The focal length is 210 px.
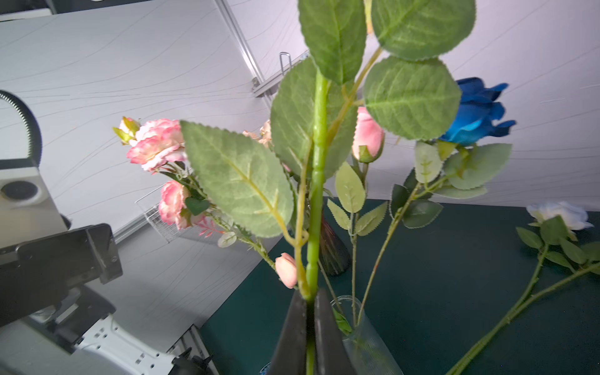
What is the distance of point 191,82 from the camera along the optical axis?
80.1cm

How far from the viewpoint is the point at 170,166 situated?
277 millimetres

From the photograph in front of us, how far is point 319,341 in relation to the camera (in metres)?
0.066

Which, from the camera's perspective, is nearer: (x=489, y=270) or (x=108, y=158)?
(x=489, y=270)

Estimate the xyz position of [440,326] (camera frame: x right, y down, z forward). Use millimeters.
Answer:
(275, 267, 424)

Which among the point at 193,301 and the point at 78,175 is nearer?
the point at 78,175

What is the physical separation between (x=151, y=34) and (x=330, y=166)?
0.957m

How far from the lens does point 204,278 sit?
80.7 cm

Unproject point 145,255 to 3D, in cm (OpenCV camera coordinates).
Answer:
(-52.4, 21.9, 69.0)

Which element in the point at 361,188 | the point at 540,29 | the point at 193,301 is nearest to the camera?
the point at 361,188

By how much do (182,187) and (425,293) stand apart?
1.778 ft

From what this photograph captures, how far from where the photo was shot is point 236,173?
7.6 centimetres

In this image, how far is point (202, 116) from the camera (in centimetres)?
82.7

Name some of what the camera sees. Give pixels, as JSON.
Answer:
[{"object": "white rose", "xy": [561, 211]}]

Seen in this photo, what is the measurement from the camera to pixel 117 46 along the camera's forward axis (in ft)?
2.180

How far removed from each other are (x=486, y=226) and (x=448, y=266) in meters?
0.157

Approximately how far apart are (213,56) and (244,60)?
0.452ft

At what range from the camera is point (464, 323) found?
1.342 ft
